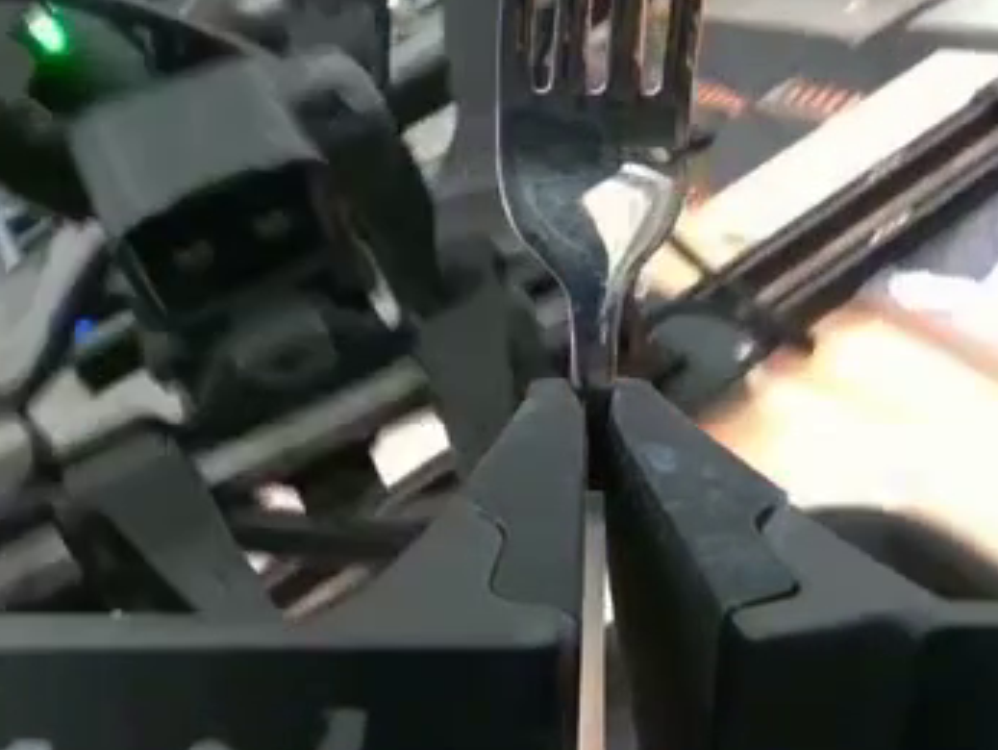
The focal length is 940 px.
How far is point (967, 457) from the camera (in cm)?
39.5
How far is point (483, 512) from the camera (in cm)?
7.1
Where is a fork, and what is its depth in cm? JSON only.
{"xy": [592, 122], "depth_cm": 10.4}
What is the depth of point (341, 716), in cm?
3.5
